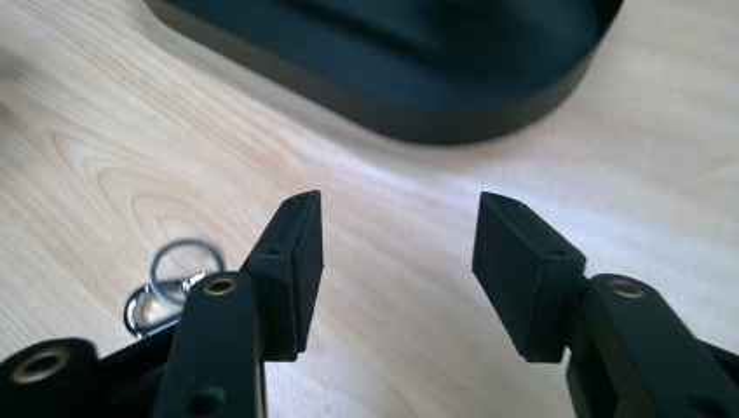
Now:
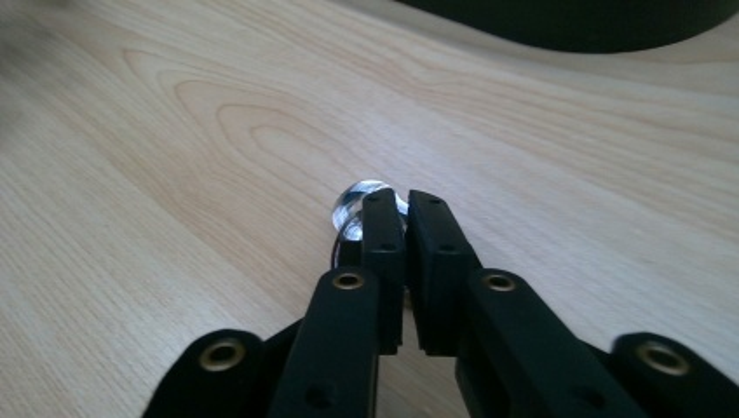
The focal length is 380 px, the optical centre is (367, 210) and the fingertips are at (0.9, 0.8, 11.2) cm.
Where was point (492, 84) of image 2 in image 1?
[353, 177]
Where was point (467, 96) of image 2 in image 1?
[332, 189]
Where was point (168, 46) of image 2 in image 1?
[91, 131]
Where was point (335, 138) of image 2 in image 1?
[225, 229]
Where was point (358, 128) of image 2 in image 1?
[243, 219]
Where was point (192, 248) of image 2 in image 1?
[113, 329]
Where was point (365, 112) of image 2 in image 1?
[250, 203]
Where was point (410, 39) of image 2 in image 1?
[292, 128]
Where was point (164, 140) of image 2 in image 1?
[90, 228]
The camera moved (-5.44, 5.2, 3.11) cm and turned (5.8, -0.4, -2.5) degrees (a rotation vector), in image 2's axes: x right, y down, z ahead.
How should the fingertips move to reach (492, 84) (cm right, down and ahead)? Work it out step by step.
Match in image 1: (353, 177)
Lens distortion: small
With the camera's turn undone = (353, 177) rotated by (-5.8, 0.4, 2.5) degrees = (356, 215)
Disparity in x = 356 - 492 = -136 px
Pixels from centre = 356 - 367 = -11 px
Depth = (focal length * move right - pixels from centre * move ahead) / disparity = (380 * (-5.44) - (-11) * 3.11) / (-136) = (-2067.2 - (-34.21)) / (-136) = -2032.99 / (-136) = 14.9 cm
Right of the camera = (x - centre x) * depth / focal length = (492 - 367) * 14.9 / 380 = 4.9 cm
Down from the camera = (y - centre y) * depth / focal length = (84 - 210) * 14.9 / 380 = -4.9 cm
Offset = (right, down, depth) - fingertips = (4.9, -4.9, 14.9) - (0.9, 0.8, 11.2) = (4.0, -5.7, 3.7) cm
Would the fingertips close on that exact spot? no
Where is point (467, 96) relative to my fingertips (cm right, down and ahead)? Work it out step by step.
Match in image 1: (332, 189)
Lens distortion: small
With the camera's turn undone = (332, 189) rotated by (-5.8, 0.4, 2.5) degrees = (335, 226)
Disparity in x = 335 - 467 = -132 px
Pixels from centre = 335 - 367 = -32 px
Depth = (focal length * move right - pixels from centre * move ahead) / disparity = (380 * (-5.44) - (-32) * 3.11) / (-132) = (-2067.2 - (-99.52)) / (-132) = -1967.68 / (-132) = 14.9 cm
Right of the camera = (x - centre x) * depth / focal length = (467 - 367) * 14.9 / 380 = 3.9 cm
Down from the camera = (y - centre y) * depth / focal length = (96 - 210) * 14.9 / 380 = -4.5 cm
Offset = (right, down, depth) - fingertips = (3.9, -4.5, 14.9) - (0.9, 0.8, 11.2) = (3.0, -5.3, 3.7) cm
Would the fingertips close on that exact spot? no
